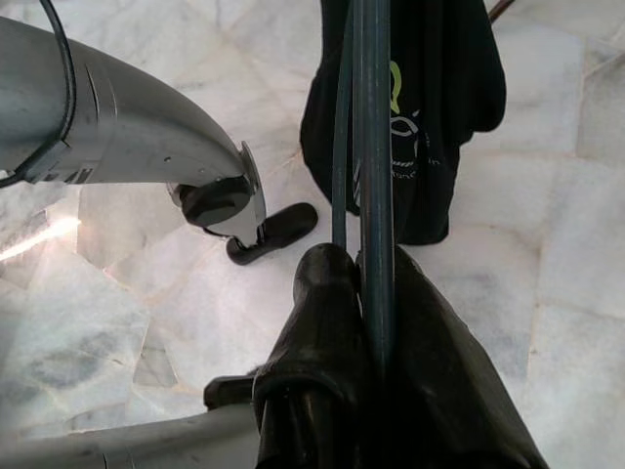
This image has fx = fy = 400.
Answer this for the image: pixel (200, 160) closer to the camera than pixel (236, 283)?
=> yes
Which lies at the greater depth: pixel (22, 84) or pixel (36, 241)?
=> pixel (36, 241)
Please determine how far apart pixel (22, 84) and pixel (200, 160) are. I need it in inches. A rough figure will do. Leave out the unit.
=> 6
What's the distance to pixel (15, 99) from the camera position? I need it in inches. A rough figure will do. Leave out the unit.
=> 8
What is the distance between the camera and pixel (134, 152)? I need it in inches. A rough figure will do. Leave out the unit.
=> 11
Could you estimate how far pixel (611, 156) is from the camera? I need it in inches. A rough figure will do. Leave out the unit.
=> 27
